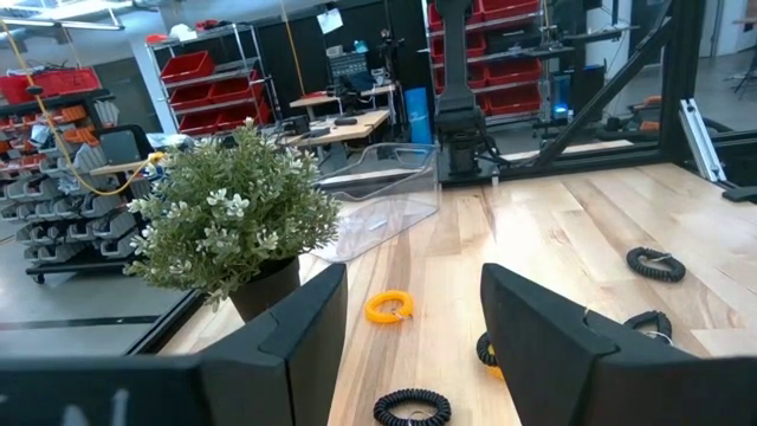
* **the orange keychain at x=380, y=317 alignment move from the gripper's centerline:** Left: 13 mm, down: 189 mm
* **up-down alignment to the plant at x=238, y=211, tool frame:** Down: 48 mm
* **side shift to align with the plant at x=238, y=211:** Left: 129 mm
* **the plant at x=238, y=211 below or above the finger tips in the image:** Above
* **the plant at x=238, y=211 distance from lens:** 315 mm
